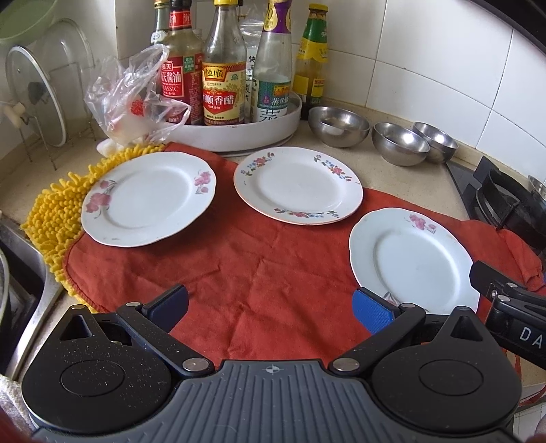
Input: distance camera the white turntable rack at [238, 135]
Report lengths in m.
Output: 0.36 metres
Input: Check which of the plastic bag at [132, 98] and the spot at [309, 19] is farther from the camera.
Output: The spot at [309, 19]
Input: Tell me how far into the scene the yellow mat at [54, 210] sits, measured from the camera. Report lengths in m.
Output: 0.25 metres
Input: is the spot at [251, 288] more distant from the lens than the spot at [408, 61]
Output: No
Input: what is distance of the spot at [408, 280] to the camera
Report lengths in m.
Output: 0.24 metres
Input: Is the camera more than 0.17 metres away from the red cloth at [238, 272]?
Output: Yes
Input: Estimate depth: the spot at [379, 105]. Report lengths in m.
Output: 0.52 metres
